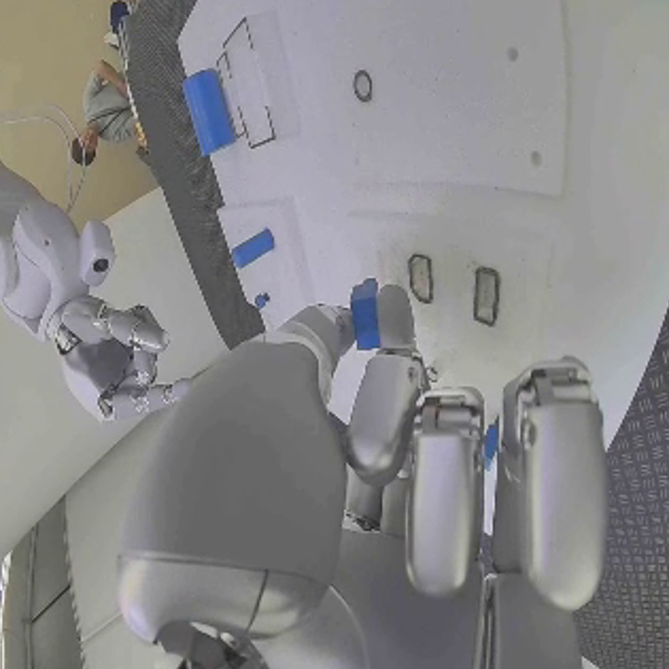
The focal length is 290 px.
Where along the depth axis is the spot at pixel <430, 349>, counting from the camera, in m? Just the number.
0.169
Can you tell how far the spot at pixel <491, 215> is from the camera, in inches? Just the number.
4.2
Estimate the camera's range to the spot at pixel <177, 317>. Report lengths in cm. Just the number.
142.5
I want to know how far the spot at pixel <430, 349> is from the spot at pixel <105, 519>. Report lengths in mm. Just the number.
1528
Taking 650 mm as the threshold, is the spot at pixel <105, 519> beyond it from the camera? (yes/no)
yes
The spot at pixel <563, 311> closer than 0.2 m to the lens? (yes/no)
yes
